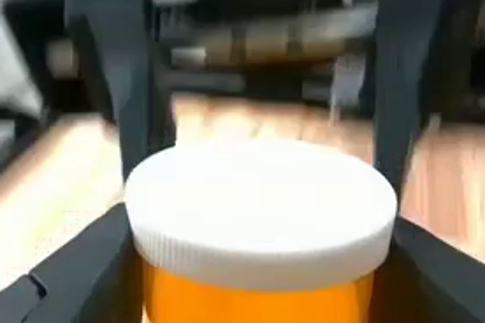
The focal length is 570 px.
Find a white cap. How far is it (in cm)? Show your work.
Location: (260, 213)
Endpoints: (129, 215), (394, 215)
Span in pixels = 394 - 129 = 265 px
Real span ≈ 4.2 cm
Distance from the camera = focal length * real span / span in pixels = 570 * 4.2 / 265 = 9.0 cm
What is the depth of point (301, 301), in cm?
8.4
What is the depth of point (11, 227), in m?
0.516
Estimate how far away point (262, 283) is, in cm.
8.2
